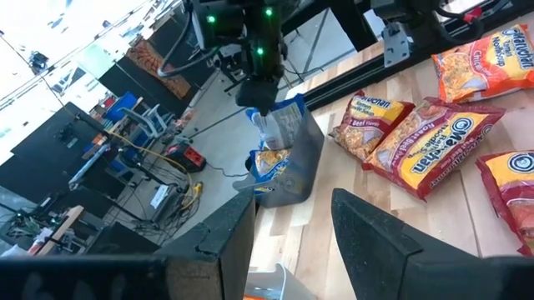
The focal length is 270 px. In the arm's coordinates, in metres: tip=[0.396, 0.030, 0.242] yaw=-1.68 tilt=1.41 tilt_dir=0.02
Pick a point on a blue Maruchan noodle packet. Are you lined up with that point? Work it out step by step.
Blue Maruchan noodle packet: at (279, 125)
Going straight down, the gripper lands: below the picture
Gap right in the picture ≈ -0.088 m
Gap up in the picture ≈ 0.382 m
Picture right, in the arm's axes = (cos(yaw), sin(yaw)) = (cos(-1.68), sin(-1.68)) = (-0.109, -0.994)
Picture up, in the arm's axes = (-sin(yaw), cos(yaw)) = (0.994, -0.109)
Move = gap right × picture right + gap up × picture up = -0.088 × (-0.109, -0.994) + 0.382 × (0.994, -0.109) = (0.389, 0.046) m
New position = tip + move = (0.396, 0.030) + (0.389, 0.046) = (0.785, 0.076) m
Length of the move = √(0.389² + 0.046²) = 0.392 m
Lined up (within 0.02 m)? 0.392 ≥ 0.02, so no
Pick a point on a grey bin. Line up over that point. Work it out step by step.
Grey bin: at (292, 186)
Going straight down, the gripper lands: below the picture
Gap right in the picture ≈ -0.111 m
Gap up in the picture ≈ 0.280 m
Picture right, in the arm's axes = (cos(yaw), sin(yaw)) = (cos(-1.68), sin(-1.68)) = (-0.109, -0.994)
Picture up, in the arm's axes = (-sin(yaw), cos(yaw)) = (0.994, -0.109)
Move = gap right × picture right + gap up × picture up = -0.111 × (-0.109, -0.994) + 0.280 × (0.994, -0.109) = (0.290, 0.080) m
New position = tip + move = (0.396, 0.030) + (0.290, 0.080) = (0.686, 0.110) m
Length of the move = √(0.290² + 0.080²) = 0.301 m
Lined up before moving (within 0.02 m)? 0.301 ≥ 0.02, so no
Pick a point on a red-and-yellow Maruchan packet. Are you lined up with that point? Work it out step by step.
Red-and-yellow Maruchan packet: at (485, 69)
Going straight down, the gripper lands: below the picture
Gap right in the picture ≈ 0.214 m
Gap up in the picture ≈ 0.291 m
Picture right, in the arm's axes = (cos(yaw), sin(yaw)) = (cos(-1.68), sin(-1.68)) = (-0.109, -0.994)
Picture up, in the arm's axes = (-sin(yaw), cos(yaw)) = (0.994, -0.109)
Move = gap right × picture right + gap up × picture up = 0.214 × (-0.109, -0.994) + 0.291 × (0.994, -0.109) = (0.266, -0.244) m
New position = tip + move = (0.396, 0.030) + (0.266, -0.244) = (0.662, -0.214) m
Length of the move = √(0.266² + (-0.244)²) = 0.361 m
Lined up (within 0.02 m)? 0.361 ≥ 0.02, so no
